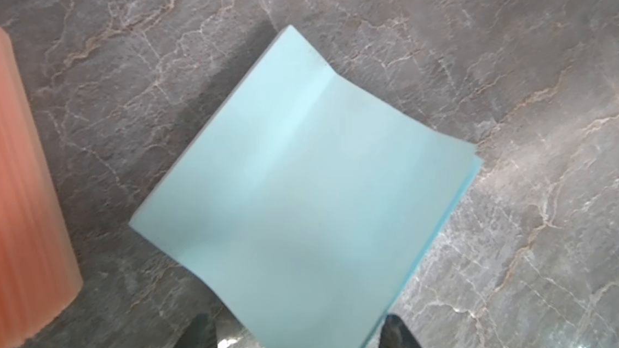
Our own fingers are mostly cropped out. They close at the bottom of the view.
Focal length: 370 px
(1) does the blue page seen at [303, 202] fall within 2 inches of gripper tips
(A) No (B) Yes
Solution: B
